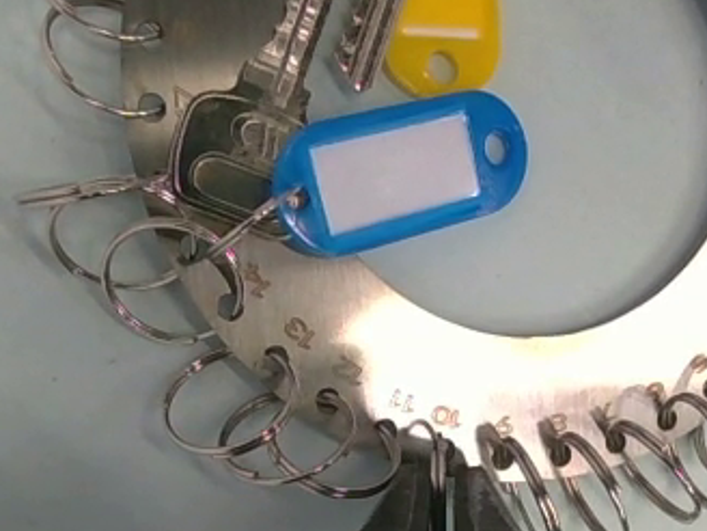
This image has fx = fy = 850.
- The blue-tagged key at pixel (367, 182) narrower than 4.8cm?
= Yes
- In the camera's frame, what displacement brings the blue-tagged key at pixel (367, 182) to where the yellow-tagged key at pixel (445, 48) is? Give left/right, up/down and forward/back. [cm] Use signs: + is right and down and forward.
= (+1.3, -2.6, +0.7)
